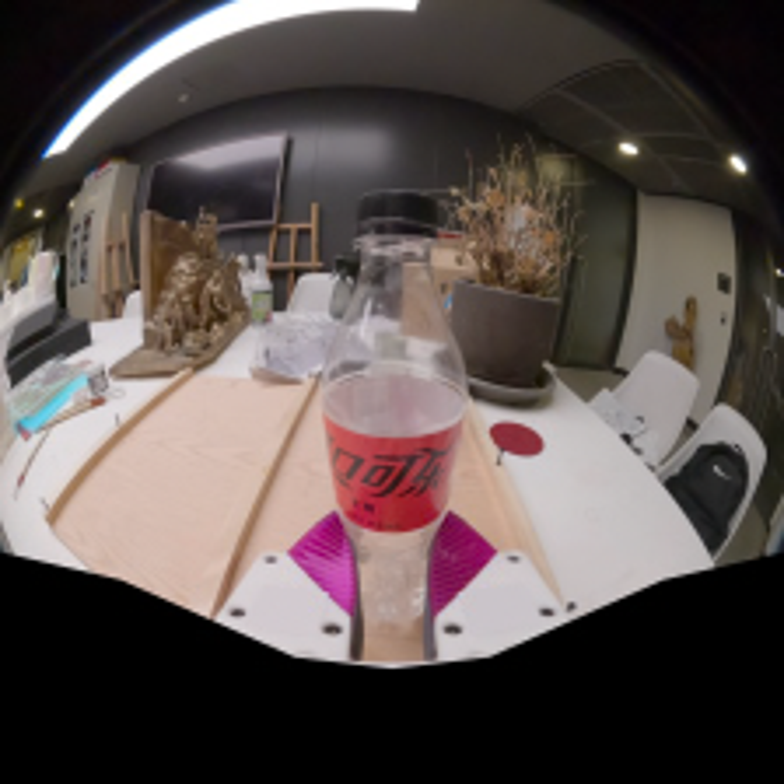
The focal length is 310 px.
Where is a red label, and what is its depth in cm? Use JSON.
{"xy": [397, 484], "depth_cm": 9.5}
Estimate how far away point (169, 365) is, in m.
0.500
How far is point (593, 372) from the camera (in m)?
3.208
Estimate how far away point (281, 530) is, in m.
0.251
